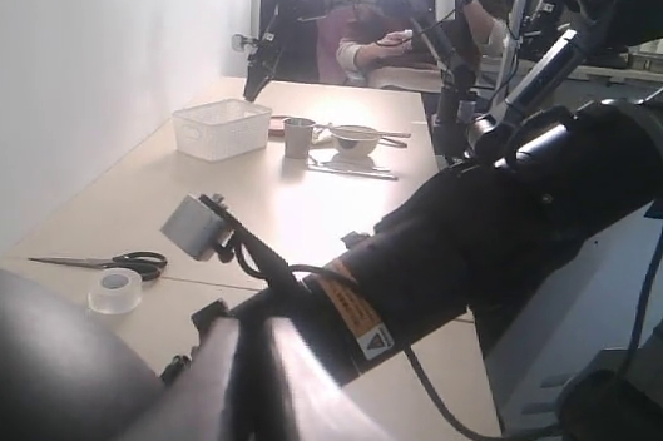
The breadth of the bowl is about 9 centimeters.
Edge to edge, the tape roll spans 6 centimeters.
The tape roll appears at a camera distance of 76 centimeters.
